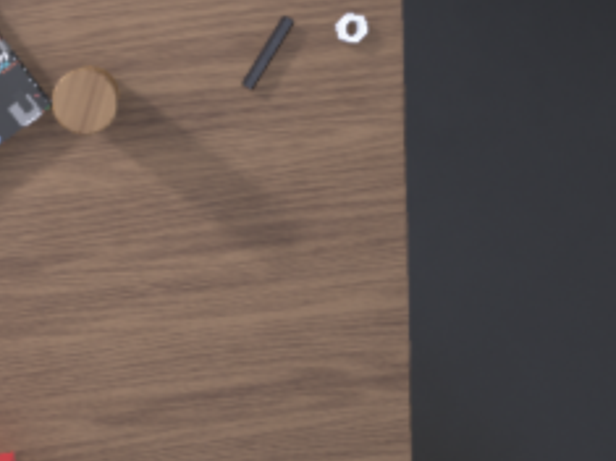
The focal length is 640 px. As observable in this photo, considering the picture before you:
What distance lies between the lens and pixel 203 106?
1.123ft

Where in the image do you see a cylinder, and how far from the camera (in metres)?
(85,100), 0.265 metres

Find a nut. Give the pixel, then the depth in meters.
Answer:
(360,27), 0.351 meters

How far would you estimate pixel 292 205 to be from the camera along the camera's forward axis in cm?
37.1

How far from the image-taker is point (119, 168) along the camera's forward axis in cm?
33.8

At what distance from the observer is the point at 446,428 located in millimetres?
1589

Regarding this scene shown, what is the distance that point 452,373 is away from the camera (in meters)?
1.553

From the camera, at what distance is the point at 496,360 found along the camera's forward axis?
157.2 centimetres
